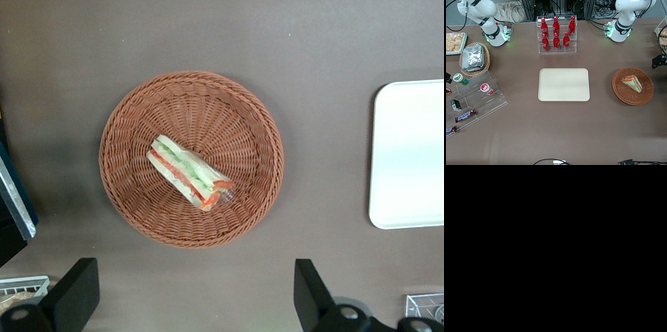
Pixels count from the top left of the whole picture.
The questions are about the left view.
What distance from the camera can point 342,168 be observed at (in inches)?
23.18

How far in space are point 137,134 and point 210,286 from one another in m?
0.33

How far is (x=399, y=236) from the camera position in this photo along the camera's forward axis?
627 millimetres

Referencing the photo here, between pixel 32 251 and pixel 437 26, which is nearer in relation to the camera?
pixel 437 26

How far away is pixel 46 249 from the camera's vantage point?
25.11 inches

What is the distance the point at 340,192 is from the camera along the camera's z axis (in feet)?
1.98

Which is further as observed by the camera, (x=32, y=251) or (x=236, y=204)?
(x=32, y=251)

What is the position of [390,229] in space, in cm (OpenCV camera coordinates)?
(31.4, 11.8, 62.3)

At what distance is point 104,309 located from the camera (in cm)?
67.7

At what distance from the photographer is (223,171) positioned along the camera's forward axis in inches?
22.64

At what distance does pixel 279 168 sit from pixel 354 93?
0.18 m

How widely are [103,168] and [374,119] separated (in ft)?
1.49

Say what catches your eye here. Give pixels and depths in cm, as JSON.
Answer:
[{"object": "sandwich", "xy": [190, 172], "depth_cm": 49.1}, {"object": "round wicker basket", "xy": [131, 208], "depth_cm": 56.4}]

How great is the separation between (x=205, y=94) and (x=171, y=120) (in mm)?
71

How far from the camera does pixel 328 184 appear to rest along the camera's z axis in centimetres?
59.8

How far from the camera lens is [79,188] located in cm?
60.2

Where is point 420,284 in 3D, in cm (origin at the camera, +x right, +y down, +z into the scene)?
(39.0, 23.3, 65.7)

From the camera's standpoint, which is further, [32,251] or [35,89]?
[32,251]
